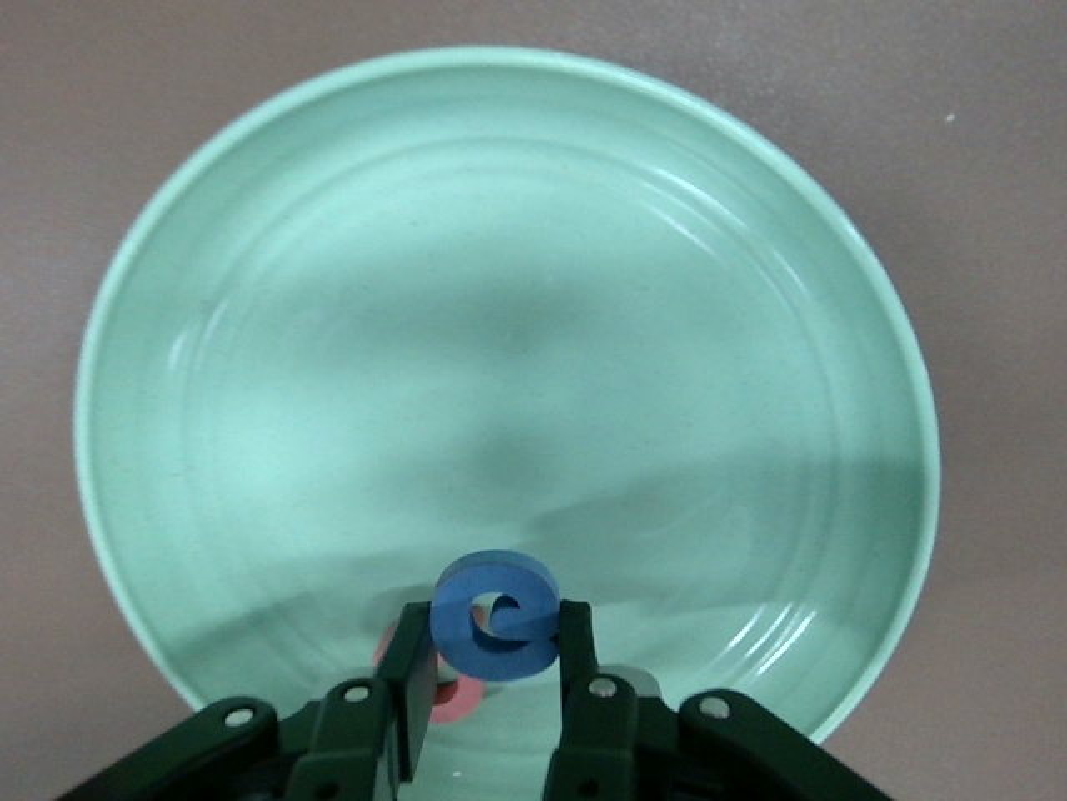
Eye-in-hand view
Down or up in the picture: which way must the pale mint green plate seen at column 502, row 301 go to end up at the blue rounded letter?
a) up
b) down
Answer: b) down
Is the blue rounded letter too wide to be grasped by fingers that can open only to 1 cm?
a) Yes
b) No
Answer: a) Yes
